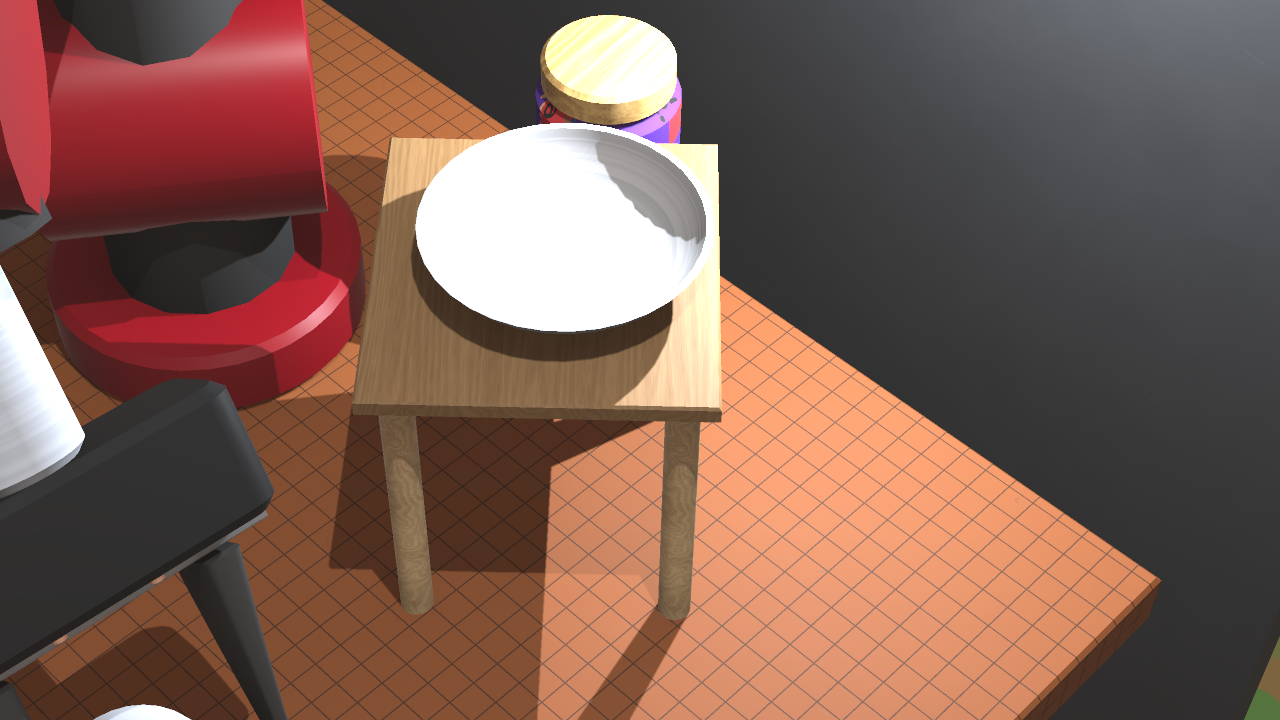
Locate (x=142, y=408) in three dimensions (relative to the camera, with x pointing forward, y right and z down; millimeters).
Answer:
(632, -152, 15)

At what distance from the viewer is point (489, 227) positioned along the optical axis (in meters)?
0.78

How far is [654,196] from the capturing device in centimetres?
78.1

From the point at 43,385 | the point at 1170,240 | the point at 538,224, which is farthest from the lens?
the point at 1170,240

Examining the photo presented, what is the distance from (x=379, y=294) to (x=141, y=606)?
178 millimetres

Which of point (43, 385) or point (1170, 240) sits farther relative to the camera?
point (1170, 240)

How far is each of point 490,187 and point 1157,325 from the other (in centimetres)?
36.4

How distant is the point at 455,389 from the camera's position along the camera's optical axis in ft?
2.39

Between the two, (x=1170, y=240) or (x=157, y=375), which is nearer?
(x=157, y=375)

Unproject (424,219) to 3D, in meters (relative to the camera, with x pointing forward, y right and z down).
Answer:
(0.755, -0.079, -0.051)

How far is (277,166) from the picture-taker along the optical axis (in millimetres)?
823

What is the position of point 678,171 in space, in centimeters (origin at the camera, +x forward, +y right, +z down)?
(77.6, 1.4, -7.1)

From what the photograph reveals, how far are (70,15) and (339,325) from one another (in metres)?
0.18

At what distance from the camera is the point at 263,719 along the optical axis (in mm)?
662

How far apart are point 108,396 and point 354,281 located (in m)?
0.12

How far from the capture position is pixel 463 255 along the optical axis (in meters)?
0.76

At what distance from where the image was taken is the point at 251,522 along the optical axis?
0.65 m

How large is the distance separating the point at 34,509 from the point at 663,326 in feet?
0.81

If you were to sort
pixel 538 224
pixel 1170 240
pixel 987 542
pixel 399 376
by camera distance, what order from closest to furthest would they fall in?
pixel 399 376, pixel 538 224, pixel 987 542, pixel 1170 240

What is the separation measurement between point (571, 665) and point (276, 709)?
185 mm

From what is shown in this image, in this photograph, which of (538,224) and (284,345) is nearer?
(538,224)

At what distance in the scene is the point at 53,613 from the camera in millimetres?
595

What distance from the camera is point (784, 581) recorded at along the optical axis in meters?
0.85
